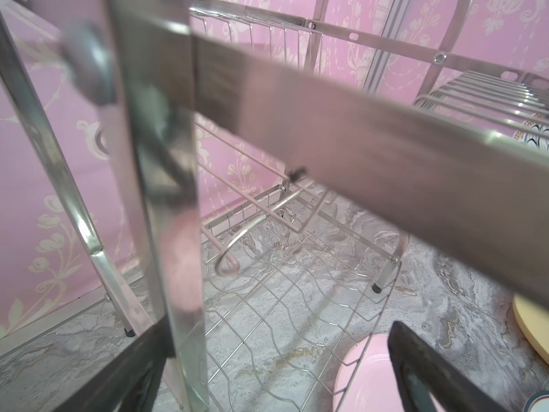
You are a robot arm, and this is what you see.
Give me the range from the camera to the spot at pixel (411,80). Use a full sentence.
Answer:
The camera sees the spot at pixel (411,80) at a depth of 24.0 inches.
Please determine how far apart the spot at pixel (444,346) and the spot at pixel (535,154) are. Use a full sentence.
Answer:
Between the spot at pixel (444,346) and the spot at pixel (535,154), the distance is 17.3 inches.
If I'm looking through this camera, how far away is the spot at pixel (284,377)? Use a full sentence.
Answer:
The spot at pixel (284,377) has a depth from the camera of 11.5 inches.
